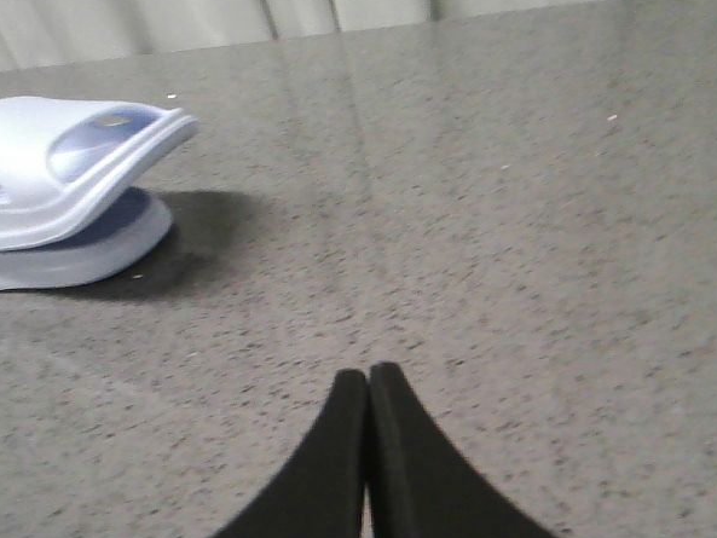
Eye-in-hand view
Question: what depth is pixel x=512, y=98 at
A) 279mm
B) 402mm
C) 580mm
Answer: B)

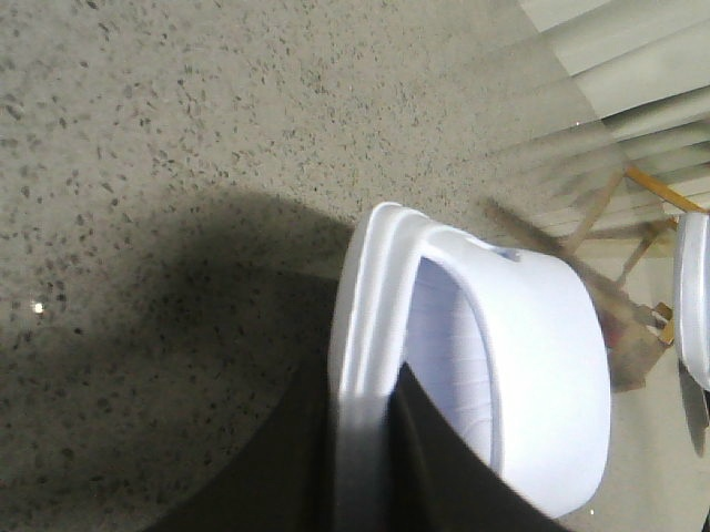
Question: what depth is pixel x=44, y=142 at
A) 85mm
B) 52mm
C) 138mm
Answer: C)

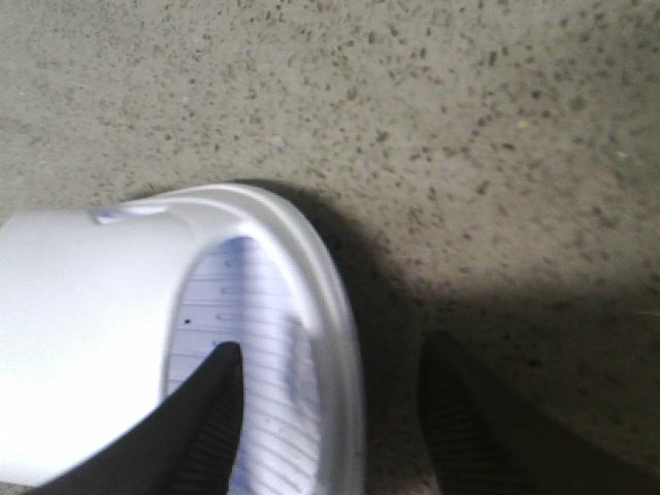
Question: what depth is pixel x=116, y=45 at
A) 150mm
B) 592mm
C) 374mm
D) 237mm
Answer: D)

